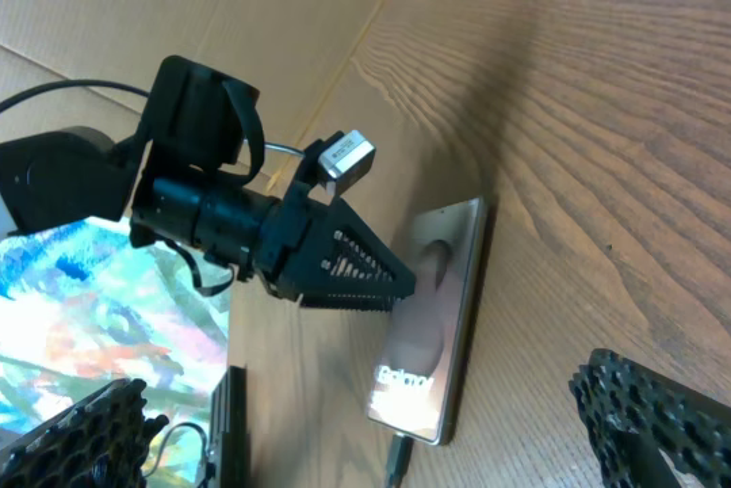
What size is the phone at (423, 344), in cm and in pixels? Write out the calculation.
True size ~ 15.9 cm
Edge pixels: (408, 434), (447, 207)
Size in pixels = sqrt((447 - 408)**2 + (434 - 207)**2) = 230 px
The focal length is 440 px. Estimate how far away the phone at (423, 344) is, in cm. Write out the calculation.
Distance = focal length * true size / size in pixels = 440 * 15.9 / 230 = 30.4 cm
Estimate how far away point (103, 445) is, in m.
0.08
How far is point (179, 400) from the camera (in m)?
1.14
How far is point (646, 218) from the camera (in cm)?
20.5
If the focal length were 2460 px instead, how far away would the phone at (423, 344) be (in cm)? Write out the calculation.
Distance = focal length * true size / size in pixels = 2460 * 15.9 / 230 = 170.1 cm
